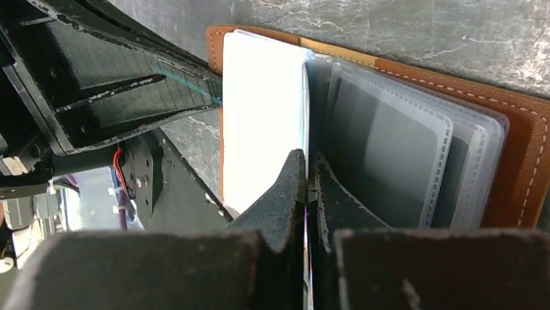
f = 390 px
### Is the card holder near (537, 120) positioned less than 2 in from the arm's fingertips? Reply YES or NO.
NO

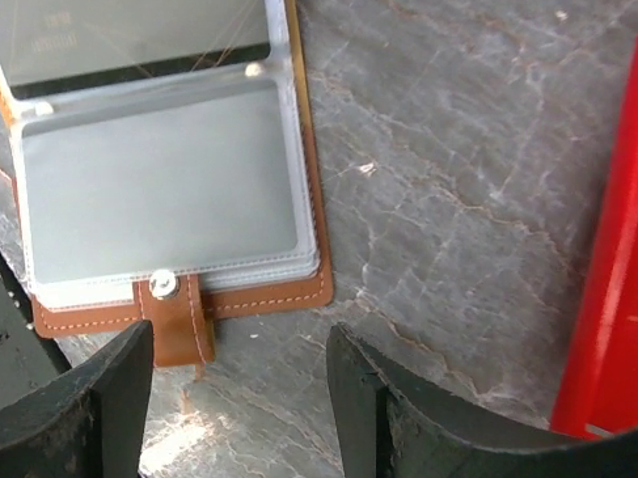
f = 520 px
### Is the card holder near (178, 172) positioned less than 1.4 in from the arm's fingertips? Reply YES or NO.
NO

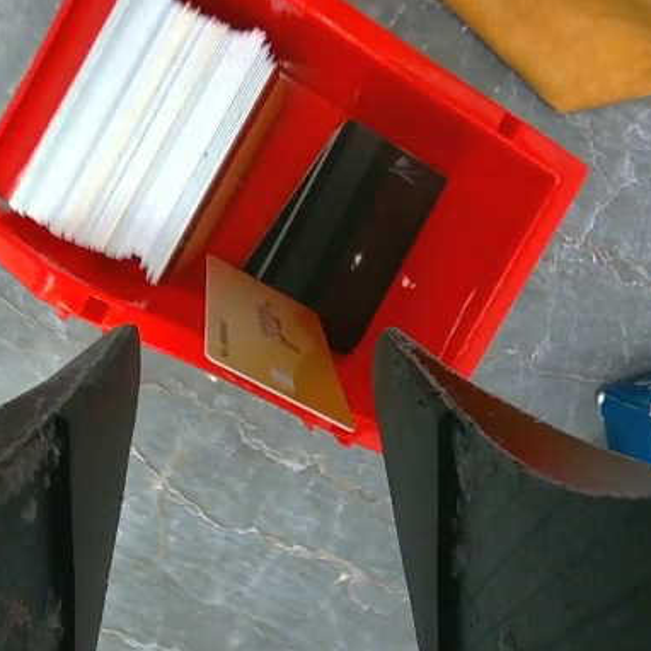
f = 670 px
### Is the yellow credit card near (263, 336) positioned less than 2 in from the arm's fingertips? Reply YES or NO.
NO

